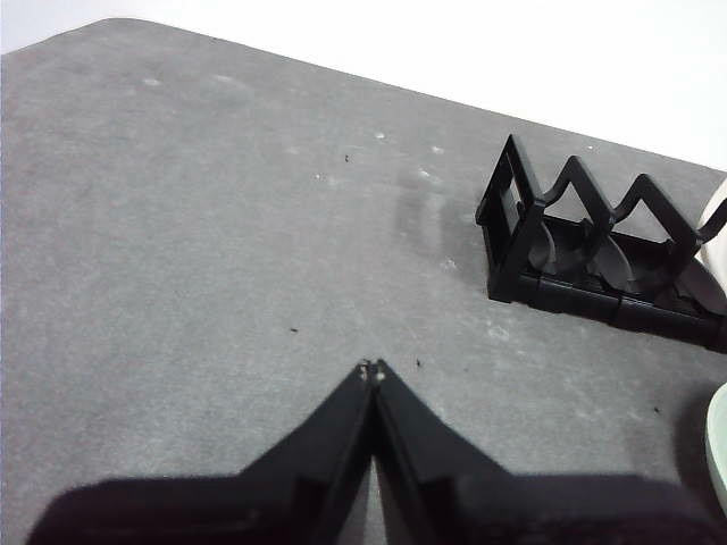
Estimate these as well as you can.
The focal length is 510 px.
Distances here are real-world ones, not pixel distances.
distance from the spot at pixel (460, 281) to the spot at pixel (156, 196) is roughly 22 cm
Of the pair the spot at pixel (460, 281) and the spot at pixel (322, 390), the one farther out is the spot at pixel (460, 281).
The direct distance between the spot at pixel (223, 117) and the spot at pixel (592, 434) works out to 41 cm.
The scene depth at the spot at pixel (223, 117) is 49 cm.
The estimated depth of the spot at pixel (669, 308) from the camera is 36 cm.
The estimated depth of the spot at pixel (592, 434) from the camera is 28 cm.
Judging by eye, the spot at pixel (690, 441) is 29 cm from the camera.
Relative to the camera, the spot at pixel (156, 196) sits at a depth of 36 cm.
